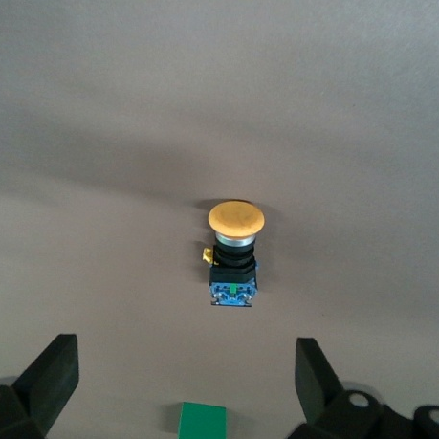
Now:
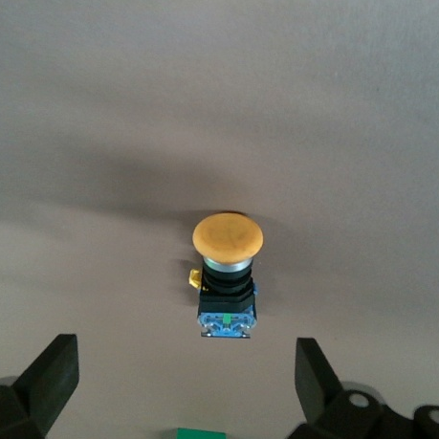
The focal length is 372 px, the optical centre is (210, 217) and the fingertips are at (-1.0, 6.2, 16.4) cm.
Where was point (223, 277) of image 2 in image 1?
[231, 251]
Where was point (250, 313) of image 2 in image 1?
[252, 284]
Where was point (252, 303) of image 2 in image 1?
[254, 276]
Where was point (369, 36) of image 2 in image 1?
[346, 66]
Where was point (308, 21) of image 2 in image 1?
[301, 53]
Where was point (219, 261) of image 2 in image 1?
[229, 236]
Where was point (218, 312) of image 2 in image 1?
[226, 282]
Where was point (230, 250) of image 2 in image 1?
[239, 227]
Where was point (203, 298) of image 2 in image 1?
[214, 270]
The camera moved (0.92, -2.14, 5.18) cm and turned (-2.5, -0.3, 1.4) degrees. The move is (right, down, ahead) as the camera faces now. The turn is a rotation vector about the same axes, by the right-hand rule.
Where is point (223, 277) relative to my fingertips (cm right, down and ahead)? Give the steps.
Same point in image 1: (231, 251)
Lens distortion: small
With the camera's turn undone = (231, 251) rotated by (2.5, 0.3, -1.4) degrees = (234, 234)
Shift in y = 234 - 277 = -43 px
Pixels from centre = 234 - 217 = 17 px
Depth = (focal length · move down - pixels from centre · move ahead) / shift = (372 · (-2.14) - 17 · 5.18) / (-43) = (-796.08 - 88.06) / (-43) = -884.14 / (-43) = 20.6 cm
Right of the camera = (x - centre x) · depth / focal length = (223 - 210) · 20.6 / 372 = 0.7 cm
Down from the camera = (y - centre y) · depth / focal length = (277 - 217) · 20.6 / 372 = 3.3 cm
Offset = (right, down, depth) - fingertips = (0.7, 3.3, 20.6) - (-1.0, 6.2, 16.4) = (1.7, -2.9, 4.2) cm
Between the fingers? no
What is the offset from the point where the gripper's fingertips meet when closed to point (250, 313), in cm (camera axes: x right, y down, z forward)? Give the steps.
Same point in image 1: (252, 284)
Lens distortion: small
With the camera's turn undone = (252, 284) rotated by (2.5, 0.3, -1.4) degrees = (255, 266)
Shift in y = 266 - 313 = -47 px
Pixels from centre = 266 - 217 = 49 px
Depth = (focal length · move down - pixels from centre · move ahead) / shift = (372 · (-2.14) - 49 · 5.18) / (-47) = (-796.08 - 253.82) / (-47) = -1049.9 / (-47) = 22.3 cm
Right of the camera = (x - centre x) · depth / focal length = (250 - 210) · 22.3 / 372 = 2.4 cm
Down from the camera = (y - centre y) · depth / focal length = (313 - 217) · 22.3 / 372 = 5.8 cm
Offset = (right, down, depth) - fingertips = (2.4, 5.8, 22.3) - (-1.0, 6.2, 16.4) = (3.4, -0.4, 5.9) cm
Between the fingers? no
